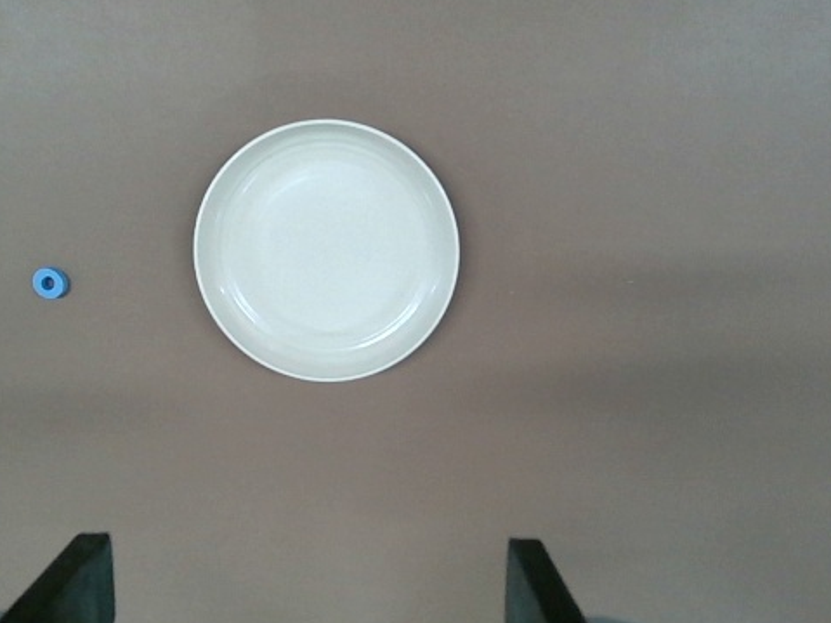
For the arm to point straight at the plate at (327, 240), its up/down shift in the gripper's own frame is 0.070 meters up.
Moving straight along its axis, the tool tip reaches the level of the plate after 0.365 meters.
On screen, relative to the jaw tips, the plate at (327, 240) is higher.
